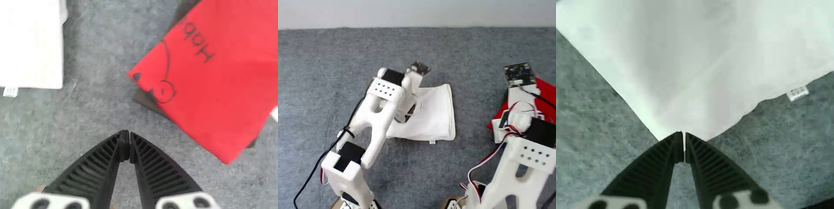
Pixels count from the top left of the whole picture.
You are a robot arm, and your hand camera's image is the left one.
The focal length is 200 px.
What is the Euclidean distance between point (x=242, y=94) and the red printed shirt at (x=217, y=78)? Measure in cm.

approximately 3cm

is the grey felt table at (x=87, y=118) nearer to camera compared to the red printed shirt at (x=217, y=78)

nope

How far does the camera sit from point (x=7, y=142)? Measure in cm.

approximately 24cm

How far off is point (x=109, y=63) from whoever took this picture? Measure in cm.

approximately 26cm

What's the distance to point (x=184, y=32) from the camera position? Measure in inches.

approximately 8in

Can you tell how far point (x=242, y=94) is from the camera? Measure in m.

approximately 0.21m

